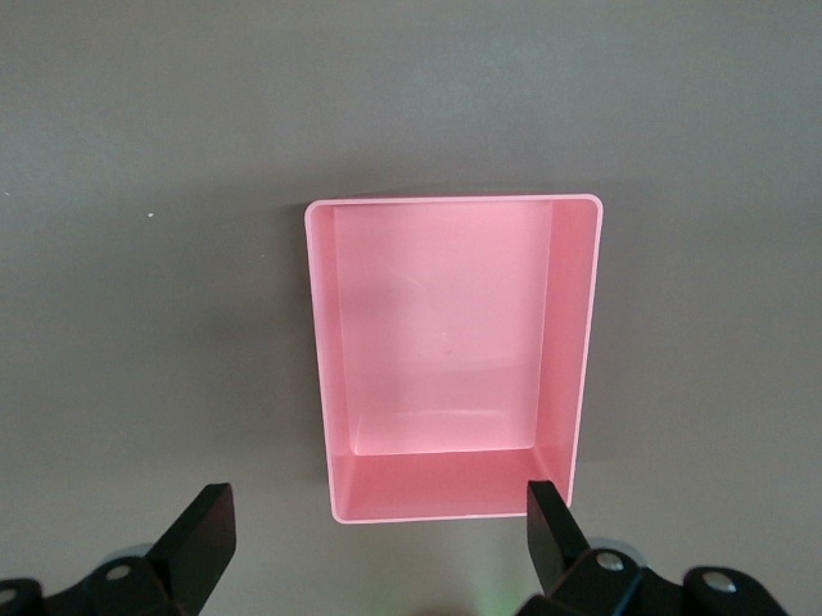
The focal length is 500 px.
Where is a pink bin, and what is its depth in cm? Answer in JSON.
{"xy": [448, 347], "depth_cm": 54.4}
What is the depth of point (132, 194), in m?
0.47
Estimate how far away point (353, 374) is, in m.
0.55
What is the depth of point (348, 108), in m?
0.46
